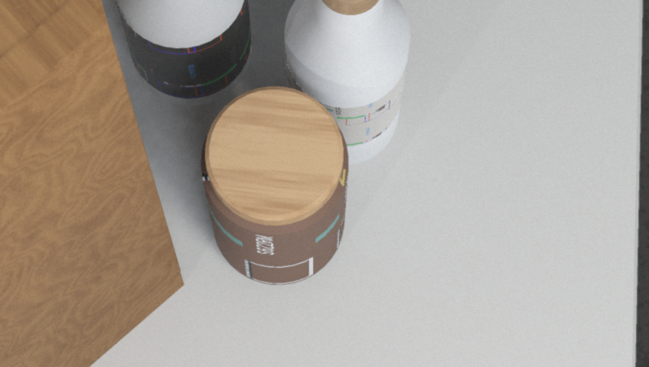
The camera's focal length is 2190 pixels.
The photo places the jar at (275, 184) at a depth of 1009mm.
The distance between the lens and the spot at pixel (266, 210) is 1006mm.
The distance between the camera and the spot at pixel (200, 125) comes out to 1173mm.
